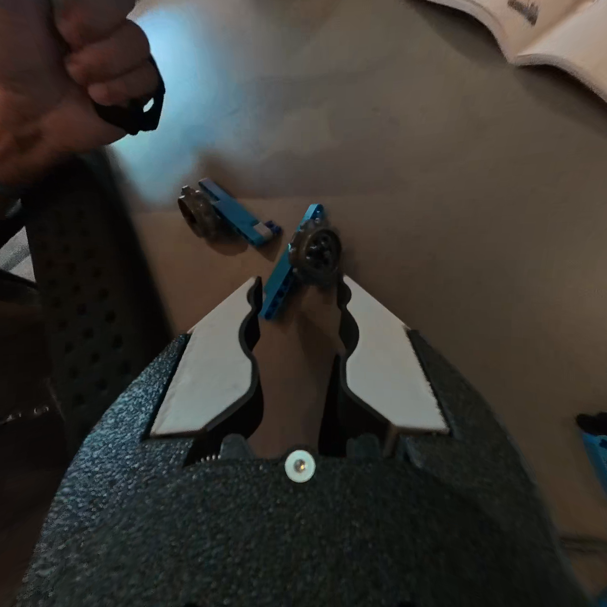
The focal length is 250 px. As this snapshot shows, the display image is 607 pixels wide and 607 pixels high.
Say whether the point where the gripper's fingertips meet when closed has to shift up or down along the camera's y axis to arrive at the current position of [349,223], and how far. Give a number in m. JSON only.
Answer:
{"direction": "up", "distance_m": 0.039}

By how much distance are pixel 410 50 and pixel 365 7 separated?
0.064m

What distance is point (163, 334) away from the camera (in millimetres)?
191

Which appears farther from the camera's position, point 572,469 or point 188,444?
point 572,469

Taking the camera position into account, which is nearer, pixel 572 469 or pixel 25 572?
pixel 572 469

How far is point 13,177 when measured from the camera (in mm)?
223

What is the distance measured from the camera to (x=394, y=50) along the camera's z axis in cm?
19.1

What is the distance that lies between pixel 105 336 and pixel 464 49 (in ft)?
1.068

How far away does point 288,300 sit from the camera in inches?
6.96

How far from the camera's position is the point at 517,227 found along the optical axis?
0.145 metres

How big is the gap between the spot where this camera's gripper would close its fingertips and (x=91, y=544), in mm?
128

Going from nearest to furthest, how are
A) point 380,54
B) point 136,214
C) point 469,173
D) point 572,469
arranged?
point 572,469, point 469,173, point 380,54, point 136,214

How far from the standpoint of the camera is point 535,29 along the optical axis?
0.156 meters

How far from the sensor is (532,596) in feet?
0.121

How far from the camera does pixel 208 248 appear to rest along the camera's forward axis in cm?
20.5

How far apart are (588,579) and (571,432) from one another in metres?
0.059

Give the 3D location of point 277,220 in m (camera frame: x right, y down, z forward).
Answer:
(-0.020, -0.063, 0.192)

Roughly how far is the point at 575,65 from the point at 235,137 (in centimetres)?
22.3

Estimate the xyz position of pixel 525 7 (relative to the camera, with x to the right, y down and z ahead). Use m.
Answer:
(0.134, -0.179, 0.154)

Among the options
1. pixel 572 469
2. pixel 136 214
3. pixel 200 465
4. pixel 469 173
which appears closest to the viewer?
pixel 200 465

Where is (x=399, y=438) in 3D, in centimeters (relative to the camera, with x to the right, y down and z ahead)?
(2.3, 3.3, 6.2)

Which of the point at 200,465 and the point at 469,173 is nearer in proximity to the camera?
the point at 200,465

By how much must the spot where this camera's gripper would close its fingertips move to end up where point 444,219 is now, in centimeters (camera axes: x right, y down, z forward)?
(8.8, -3.7, 0.6)

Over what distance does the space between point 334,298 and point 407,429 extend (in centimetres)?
11.1

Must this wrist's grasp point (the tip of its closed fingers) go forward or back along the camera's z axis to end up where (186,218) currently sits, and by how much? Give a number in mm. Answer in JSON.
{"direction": "forward", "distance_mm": 42}

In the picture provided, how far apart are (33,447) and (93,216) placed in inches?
7.72

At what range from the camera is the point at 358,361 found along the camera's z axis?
0.081 m
